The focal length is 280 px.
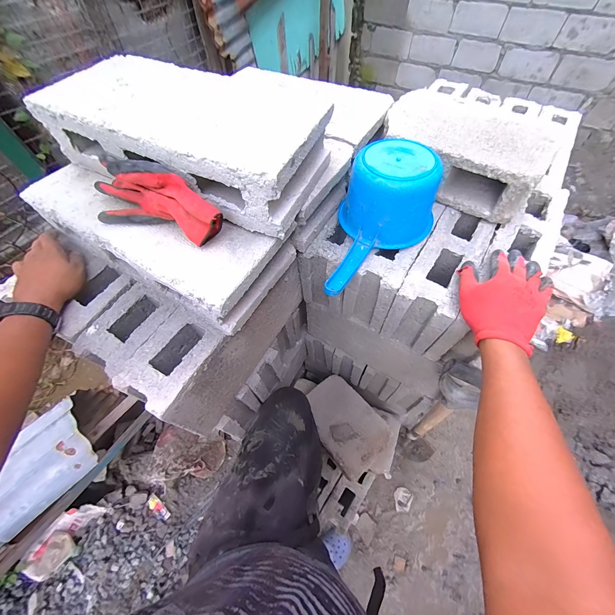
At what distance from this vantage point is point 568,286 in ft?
5.171

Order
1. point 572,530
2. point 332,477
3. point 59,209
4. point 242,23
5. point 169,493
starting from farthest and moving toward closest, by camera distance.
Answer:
point 242,23
point 169,493
point 332,477
point 59,209
point 572,530

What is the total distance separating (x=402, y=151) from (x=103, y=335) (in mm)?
547

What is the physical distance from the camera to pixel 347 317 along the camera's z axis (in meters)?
0.637

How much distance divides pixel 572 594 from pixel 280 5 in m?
2.479

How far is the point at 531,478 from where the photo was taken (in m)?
0.256

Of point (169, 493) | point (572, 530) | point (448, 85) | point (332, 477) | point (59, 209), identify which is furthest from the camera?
point (169, 493)

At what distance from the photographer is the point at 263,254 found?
1.254ft

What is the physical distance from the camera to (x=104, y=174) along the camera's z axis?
0.442 metres

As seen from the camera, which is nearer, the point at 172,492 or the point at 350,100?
the point at 350,100

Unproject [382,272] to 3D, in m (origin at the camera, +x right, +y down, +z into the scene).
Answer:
(0.128, -0.060, 0.472)

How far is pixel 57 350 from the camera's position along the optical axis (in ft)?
4.125

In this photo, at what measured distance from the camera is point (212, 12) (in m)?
1.358

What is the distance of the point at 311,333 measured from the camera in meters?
0.825

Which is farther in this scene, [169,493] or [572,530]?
[169,493]

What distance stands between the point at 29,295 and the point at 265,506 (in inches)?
20.49

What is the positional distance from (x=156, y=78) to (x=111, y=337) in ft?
1.289

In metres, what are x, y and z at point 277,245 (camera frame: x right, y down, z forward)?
(-0.044, -0.091, 0.404)

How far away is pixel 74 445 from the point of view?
2.611 ft

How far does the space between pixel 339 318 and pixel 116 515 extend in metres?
1.279

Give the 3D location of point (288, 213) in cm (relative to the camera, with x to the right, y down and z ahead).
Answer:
(-2.6, -12.8, 37.8)

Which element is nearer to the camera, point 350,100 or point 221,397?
point 221,397

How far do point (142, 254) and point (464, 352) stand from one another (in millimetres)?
560
